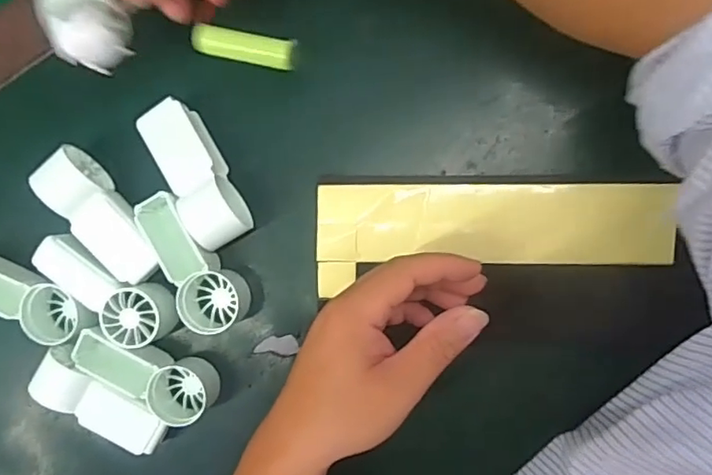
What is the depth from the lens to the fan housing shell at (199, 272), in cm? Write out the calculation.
Opposite edges: (134, 207), (235, 323)
Physical size across the view ≈ 10.1 cm
Size in the image = √((235 - 134)² + (323 - 207)²) = 154 px
Focal length ≈ 570 px
Distance = focal length · physical size / size in the image = 570 · 10.1 / 154 = 37.4 cm
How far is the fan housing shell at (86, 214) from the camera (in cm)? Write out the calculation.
Opposite edges: (47, 158), (155, 270)
Physical size across the view ≈ 10.1 cm
Size in the image = √((155 - 47)² + (270 - 158)²) = 156 px
Distance = focal length · physical size / size in the image = 570 · 10.1 / 156 = 36.9 cm
